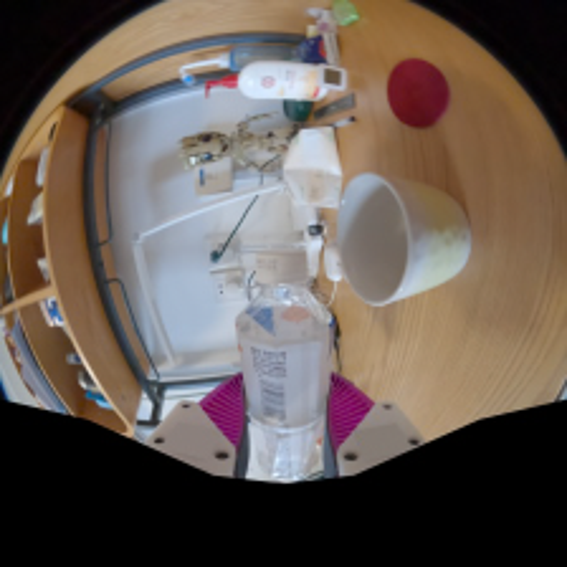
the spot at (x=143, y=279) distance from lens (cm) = 35.5
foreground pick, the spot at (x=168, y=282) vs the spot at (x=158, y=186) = spot at (x=158, y=186)
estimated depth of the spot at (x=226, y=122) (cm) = 35.2
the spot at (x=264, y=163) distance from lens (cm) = 30.5
